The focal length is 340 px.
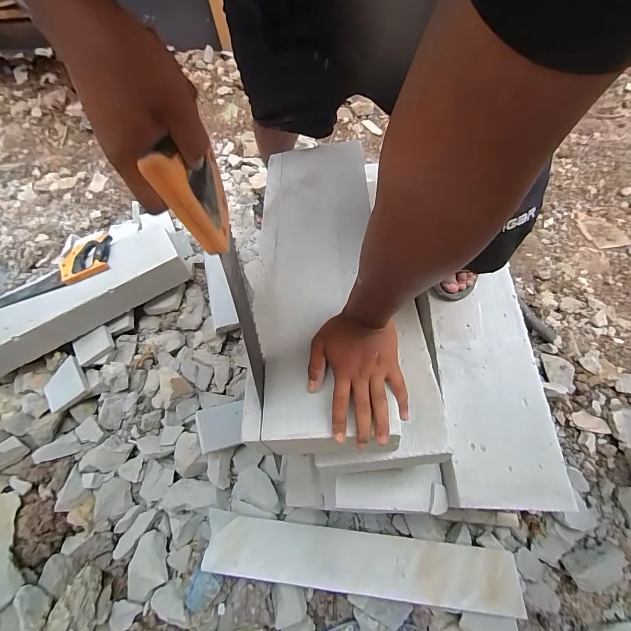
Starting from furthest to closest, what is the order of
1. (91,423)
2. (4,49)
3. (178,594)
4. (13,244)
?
(4,49) > (13,244) > (91,423) > (178,594)

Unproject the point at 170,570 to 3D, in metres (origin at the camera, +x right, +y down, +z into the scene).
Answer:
(-0.322, 0.567, 0.754)

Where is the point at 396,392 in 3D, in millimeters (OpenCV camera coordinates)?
(100, 96, 420)

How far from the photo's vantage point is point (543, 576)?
2.328ft

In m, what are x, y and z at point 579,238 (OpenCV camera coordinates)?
(0.857, -0.248, 1.099)

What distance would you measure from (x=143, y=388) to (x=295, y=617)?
0.66 meters

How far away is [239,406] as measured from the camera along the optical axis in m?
0.86

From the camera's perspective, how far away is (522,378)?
66.1cm

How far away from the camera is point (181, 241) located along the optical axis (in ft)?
3.80

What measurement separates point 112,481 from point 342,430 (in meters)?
0.75

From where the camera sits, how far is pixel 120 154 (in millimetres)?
231

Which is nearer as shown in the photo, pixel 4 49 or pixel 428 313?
pixel 428 313

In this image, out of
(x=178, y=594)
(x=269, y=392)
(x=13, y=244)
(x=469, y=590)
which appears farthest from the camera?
(x=13, y=244)

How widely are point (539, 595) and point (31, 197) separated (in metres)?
1.98

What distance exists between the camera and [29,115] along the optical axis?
153.4 cm

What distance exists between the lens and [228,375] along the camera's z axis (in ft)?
3.02

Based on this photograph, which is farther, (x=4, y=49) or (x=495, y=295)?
(x=4, y=49)

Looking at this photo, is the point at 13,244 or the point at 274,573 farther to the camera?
the point at 13,244

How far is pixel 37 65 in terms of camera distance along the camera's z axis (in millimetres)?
1735

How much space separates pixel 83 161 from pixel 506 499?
6.041 feet

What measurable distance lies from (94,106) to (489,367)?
0.70 meters

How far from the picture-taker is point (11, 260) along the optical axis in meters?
1.19

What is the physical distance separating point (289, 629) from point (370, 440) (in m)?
0.59
